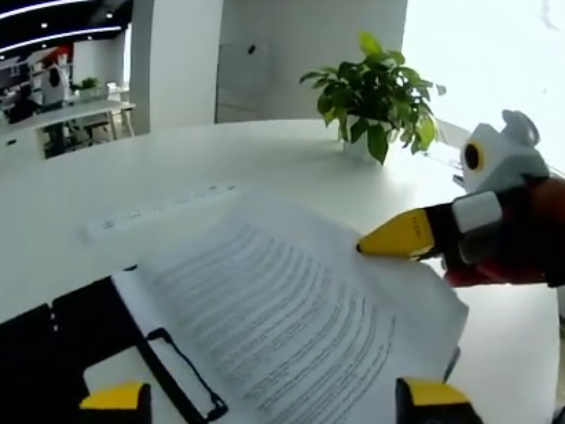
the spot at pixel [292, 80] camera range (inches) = 111.2
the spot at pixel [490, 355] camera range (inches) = 8.8
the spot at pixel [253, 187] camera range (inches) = 21.1
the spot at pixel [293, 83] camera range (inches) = 111.4
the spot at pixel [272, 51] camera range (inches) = 112.6
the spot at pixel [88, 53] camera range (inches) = 185.0
